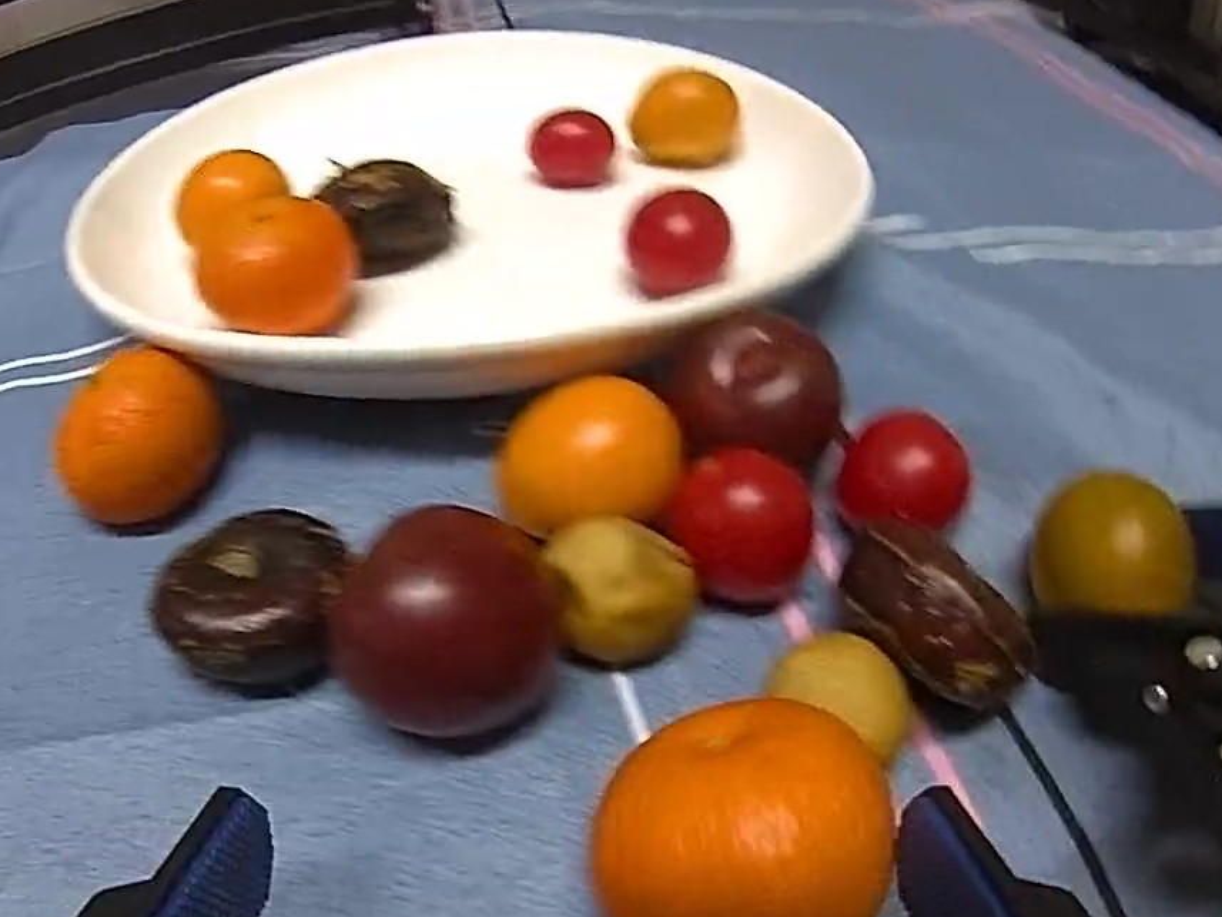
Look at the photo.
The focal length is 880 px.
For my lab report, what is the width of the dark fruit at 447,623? approx. 1.5 inches
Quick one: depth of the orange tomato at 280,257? approx. 8.0 inches
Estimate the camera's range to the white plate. approx. 9.4 inches
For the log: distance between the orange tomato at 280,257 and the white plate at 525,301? approx. 2.8 inches
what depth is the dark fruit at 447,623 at approx. 5.5 inches
